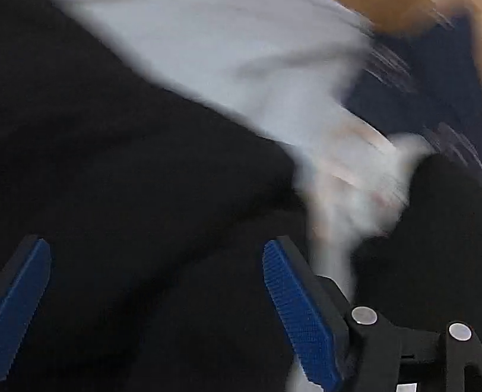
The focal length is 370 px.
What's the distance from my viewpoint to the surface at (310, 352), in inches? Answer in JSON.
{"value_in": 3.5}
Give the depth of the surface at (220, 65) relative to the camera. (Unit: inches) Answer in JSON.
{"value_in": 18.0}
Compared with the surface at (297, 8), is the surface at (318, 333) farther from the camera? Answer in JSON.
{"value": false}
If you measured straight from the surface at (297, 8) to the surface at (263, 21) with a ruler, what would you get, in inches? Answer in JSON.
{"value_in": 8.2}
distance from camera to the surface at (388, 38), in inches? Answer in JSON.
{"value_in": 33.7}
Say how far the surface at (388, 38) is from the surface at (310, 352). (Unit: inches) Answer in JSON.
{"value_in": 38.0}
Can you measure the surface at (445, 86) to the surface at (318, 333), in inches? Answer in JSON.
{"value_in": 30.2}
